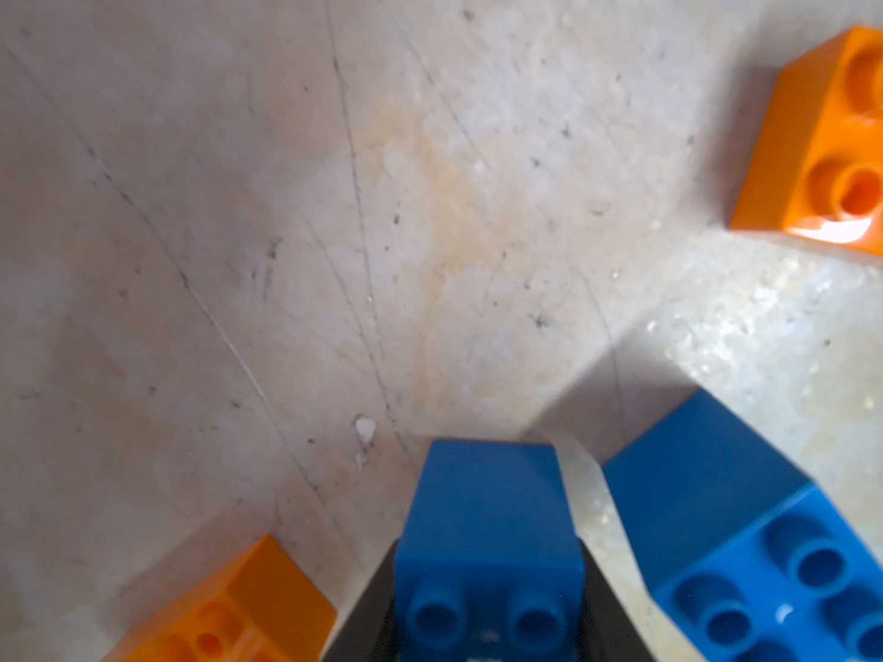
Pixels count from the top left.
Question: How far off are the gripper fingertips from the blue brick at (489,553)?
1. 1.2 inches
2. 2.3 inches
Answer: 1

